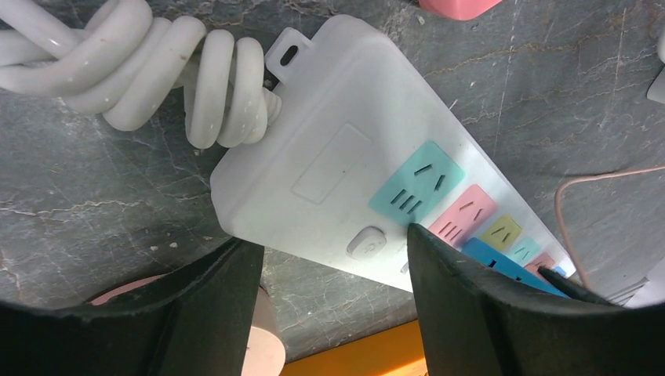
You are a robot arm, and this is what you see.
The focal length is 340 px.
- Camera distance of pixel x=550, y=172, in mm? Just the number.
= 233
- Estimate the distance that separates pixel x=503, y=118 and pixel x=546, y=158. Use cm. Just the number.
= 6.7
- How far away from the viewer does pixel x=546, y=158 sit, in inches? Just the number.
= 8.6
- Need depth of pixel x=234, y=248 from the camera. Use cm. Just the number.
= 11.0
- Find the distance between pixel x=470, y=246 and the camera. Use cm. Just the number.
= 17.5
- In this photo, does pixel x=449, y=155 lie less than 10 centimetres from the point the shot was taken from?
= No
